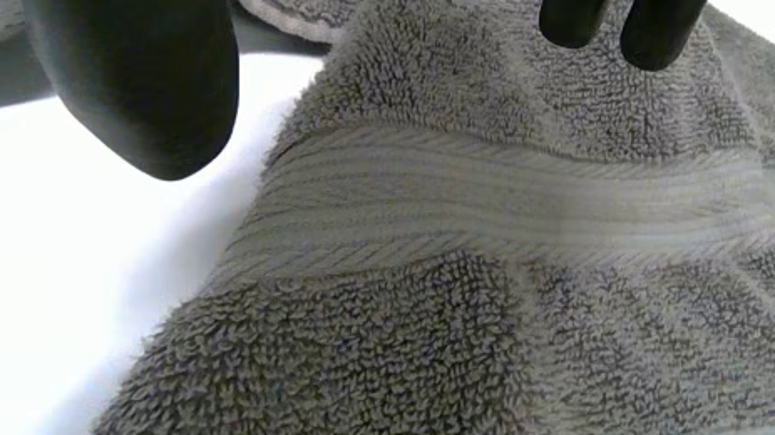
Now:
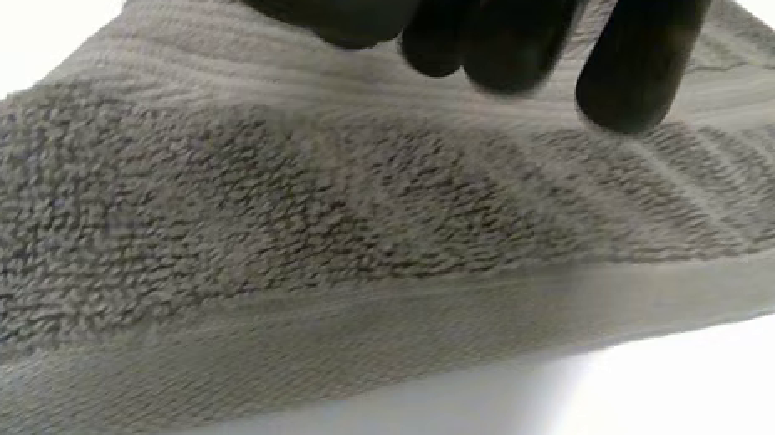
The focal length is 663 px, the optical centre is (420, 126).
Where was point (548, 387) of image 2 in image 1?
out of view
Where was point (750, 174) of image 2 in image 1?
out of view
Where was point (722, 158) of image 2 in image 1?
out of view
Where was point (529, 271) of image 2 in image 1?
out of view
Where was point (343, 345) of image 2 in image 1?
out of view
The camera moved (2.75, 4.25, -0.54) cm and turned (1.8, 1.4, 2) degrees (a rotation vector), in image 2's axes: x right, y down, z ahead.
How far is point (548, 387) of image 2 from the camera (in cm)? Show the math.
Match in image 1: out of view, so can't triangulate
Depth ~ 12.9 cm
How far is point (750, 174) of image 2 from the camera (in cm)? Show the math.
Match in image 1: out of view, so can't triangulate
Depth ~ 21.7 cm
